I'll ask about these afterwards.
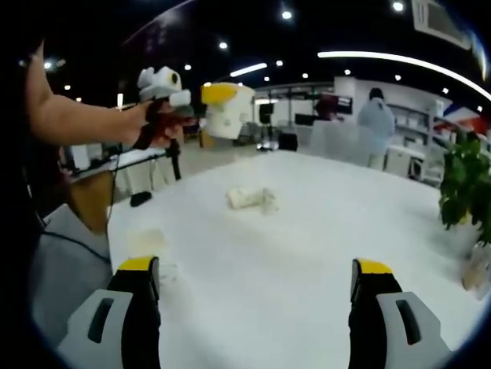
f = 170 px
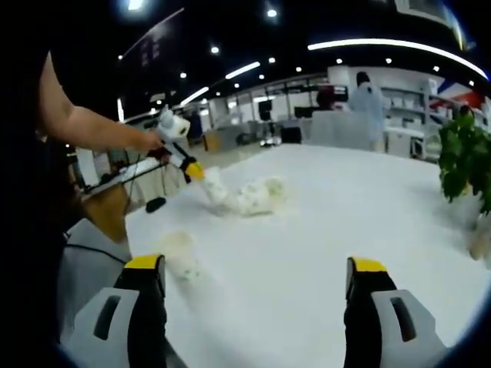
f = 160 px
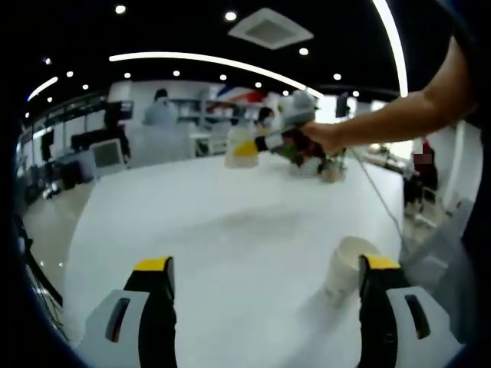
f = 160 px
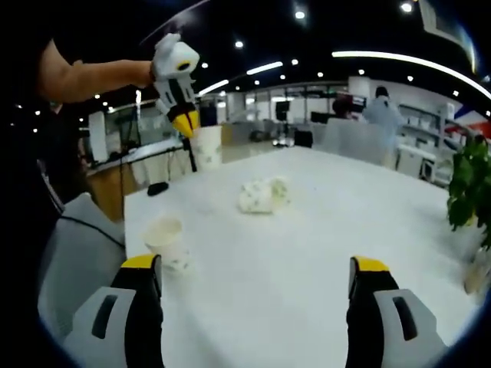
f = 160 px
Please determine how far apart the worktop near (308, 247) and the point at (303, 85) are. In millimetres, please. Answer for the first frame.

5796 millimeters

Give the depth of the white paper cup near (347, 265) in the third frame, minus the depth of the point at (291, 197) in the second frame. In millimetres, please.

-317 millimeters

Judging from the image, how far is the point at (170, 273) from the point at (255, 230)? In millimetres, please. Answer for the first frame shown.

216 millimeters

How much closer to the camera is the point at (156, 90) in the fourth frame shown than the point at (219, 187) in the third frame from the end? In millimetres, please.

208 millimeters

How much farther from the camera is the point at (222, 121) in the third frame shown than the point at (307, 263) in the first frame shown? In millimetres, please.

4791 millimeters

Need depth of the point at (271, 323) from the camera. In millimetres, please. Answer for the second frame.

165 millimeters

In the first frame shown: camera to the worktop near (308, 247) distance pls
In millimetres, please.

315 millimeters

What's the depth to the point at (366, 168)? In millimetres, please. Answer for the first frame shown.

813 millimeters

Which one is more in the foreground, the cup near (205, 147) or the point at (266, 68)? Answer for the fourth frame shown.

the cup near (205, 147)

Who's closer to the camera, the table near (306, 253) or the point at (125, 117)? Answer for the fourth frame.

the table near (306, 253)

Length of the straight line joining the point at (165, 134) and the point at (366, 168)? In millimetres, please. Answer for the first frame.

1032 millimeters

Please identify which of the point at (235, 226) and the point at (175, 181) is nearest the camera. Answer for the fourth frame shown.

the point at (235, 226)

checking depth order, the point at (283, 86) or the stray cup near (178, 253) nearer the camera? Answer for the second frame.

the stray cup near (178, 253)

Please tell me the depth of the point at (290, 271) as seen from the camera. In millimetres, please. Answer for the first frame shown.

262 millimeters

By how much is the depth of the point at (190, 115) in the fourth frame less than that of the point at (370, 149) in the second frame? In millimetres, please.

549 millimeters

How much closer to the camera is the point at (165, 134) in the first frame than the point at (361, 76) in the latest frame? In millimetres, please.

2914 millimeters

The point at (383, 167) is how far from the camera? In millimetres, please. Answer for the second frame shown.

556 millimeters

